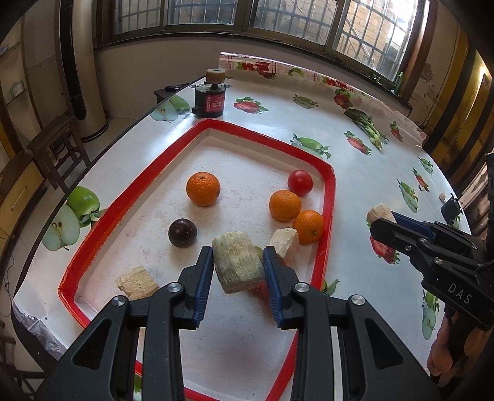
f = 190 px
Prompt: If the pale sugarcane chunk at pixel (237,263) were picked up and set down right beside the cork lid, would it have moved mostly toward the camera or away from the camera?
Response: away from the camera

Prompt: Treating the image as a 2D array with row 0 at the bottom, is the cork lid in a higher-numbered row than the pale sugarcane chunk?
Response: yes

